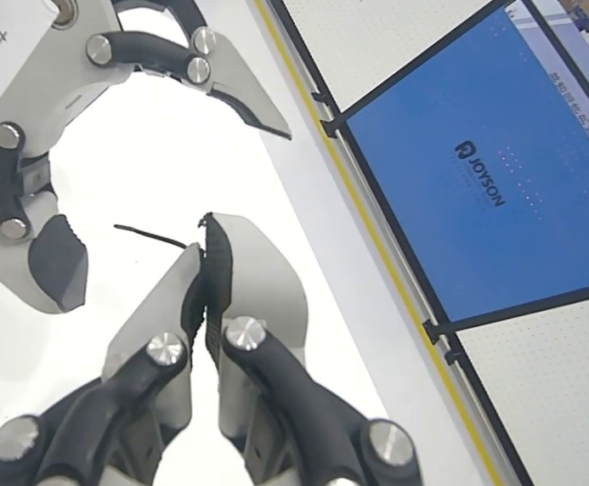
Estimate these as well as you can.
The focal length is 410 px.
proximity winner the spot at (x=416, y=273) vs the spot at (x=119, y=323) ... spot at (x=119, y=323)
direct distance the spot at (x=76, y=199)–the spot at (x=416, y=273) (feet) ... 7
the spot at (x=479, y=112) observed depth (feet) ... 7
